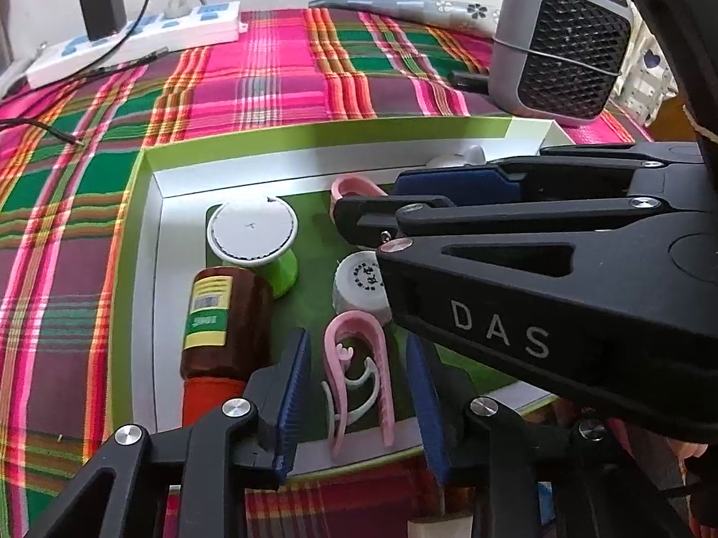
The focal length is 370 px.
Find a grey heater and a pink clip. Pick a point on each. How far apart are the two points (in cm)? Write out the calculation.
Grey heater: at (562, 37), depth ≈ 19.5 cm
Pink clip: at (351, 323), depth ≈ 12.7 cm
Gap in the image plane ≈ 22.6 cm
Depth gap = 19.5 − 12.7 = 6.8 cm
Distance = √(gap in the image plane² + depth gap²) = √(22.6² + 6.8²) = 23.6 cm
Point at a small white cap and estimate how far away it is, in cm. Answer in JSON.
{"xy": [357, 283], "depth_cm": 13.4}
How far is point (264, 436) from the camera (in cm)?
7.2
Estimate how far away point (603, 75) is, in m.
0.216
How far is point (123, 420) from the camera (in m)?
0.085
